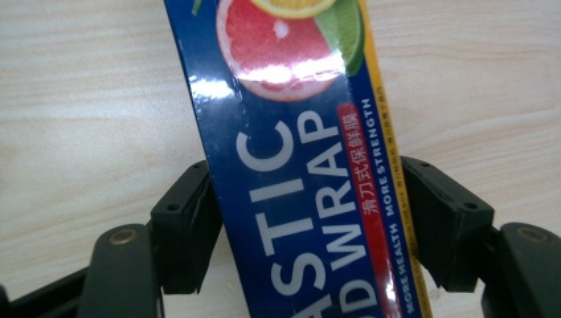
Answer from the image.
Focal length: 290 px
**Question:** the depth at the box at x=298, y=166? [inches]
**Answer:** Around 2.8 in.

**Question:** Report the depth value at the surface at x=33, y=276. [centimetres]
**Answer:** Around 11.7 cm.

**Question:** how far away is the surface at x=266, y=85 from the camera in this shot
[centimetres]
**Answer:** Around 6.9 cm.

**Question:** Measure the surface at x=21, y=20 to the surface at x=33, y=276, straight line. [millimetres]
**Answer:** Around 102 mm.

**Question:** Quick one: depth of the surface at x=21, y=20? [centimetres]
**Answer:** Around 11.0 cm.

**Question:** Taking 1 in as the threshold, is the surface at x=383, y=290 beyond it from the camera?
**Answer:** Yes.

